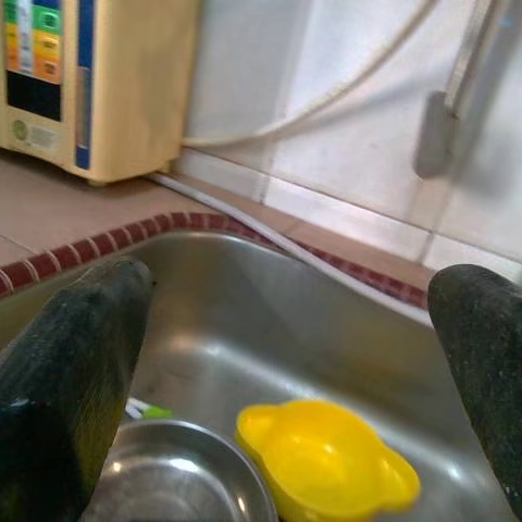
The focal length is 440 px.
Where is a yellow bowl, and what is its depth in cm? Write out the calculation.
Position in the image: (323, 462)
Opposite edges: (255, 460), (407, 460)
Span in pixels = 407 − 255 = 152 px
Actual span ≈ 12.4 cm
Depth = focal length × actual span ÷ span in pixels = 440 × 12.4 ÷ 152 = 35.9 cm
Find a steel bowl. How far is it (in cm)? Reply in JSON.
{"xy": [174, 477], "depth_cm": 33.2}
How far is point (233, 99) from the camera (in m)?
0.493
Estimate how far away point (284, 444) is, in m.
0.361
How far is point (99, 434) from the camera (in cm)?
7.0
